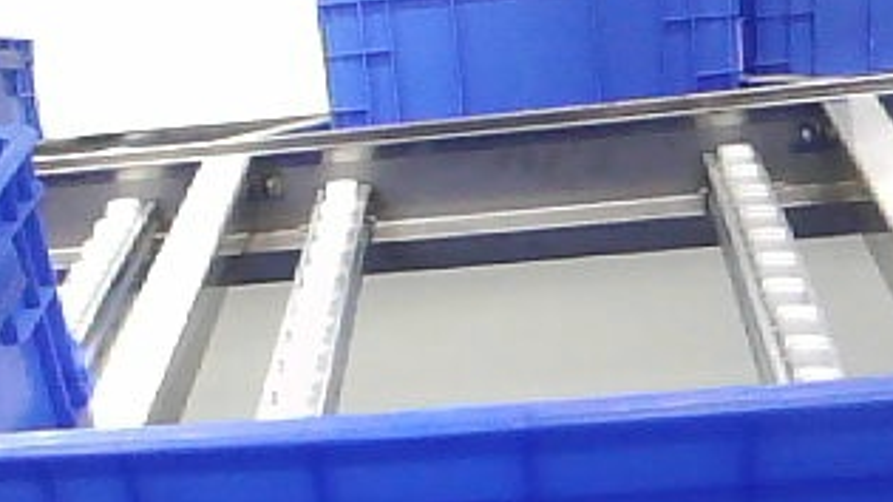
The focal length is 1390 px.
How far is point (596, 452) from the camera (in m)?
0.438
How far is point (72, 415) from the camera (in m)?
0.766
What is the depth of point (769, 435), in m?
0.431
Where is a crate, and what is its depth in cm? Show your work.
Position in the image: (627, 18)
Edges: (325, 53), (737, 7)
Span in pixels = sqrt((737 - 325)**2 + (53 - 7)**2) = 415 px
Real span ~ 39.2 cm
Depth = focal length * real span / span in pixels = 1390 * 39.2 / 415 = 131.3 cm
